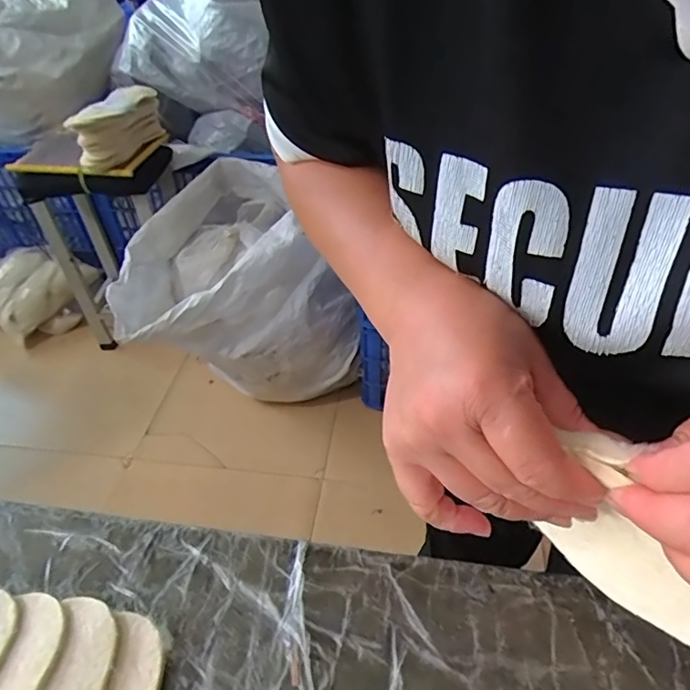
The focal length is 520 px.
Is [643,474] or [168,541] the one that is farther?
[168,541]

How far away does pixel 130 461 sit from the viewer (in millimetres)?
1295

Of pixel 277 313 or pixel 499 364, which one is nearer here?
pixel 499 364

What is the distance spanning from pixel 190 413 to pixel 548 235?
4.280 feet

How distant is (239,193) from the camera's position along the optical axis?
1.44 metres

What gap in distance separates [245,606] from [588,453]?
0.22 meters

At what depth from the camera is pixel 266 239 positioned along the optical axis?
3.913ft

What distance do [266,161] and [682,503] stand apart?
55.78 inches

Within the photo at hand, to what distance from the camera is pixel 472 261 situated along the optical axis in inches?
9.73

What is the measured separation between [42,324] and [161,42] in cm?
90.9

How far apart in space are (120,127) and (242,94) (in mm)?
370

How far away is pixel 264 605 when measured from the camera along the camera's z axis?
0.31 meters

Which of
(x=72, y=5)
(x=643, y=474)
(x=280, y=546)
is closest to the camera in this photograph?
(x=643, y=474)

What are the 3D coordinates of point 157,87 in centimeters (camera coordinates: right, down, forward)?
(-53.5, -73.5, 148.1)

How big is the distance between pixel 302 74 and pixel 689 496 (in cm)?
25.2

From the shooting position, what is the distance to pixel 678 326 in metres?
0.20

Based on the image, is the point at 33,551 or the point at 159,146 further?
the point at 159,146

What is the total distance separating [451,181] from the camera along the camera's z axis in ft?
0.77

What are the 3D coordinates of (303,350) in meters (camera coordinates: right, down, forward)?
(-0.101, 0.014, 1.260)

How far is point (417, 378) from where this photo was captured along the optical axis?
23.3cm

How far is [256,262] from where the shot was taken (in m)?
1.15

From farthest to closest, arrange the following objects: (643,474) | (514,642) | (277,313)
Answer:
(277,313)
(514,642)
(643,474)

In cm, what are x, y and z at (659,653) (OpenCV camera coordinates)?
(17.0, 16.7, 28.1)
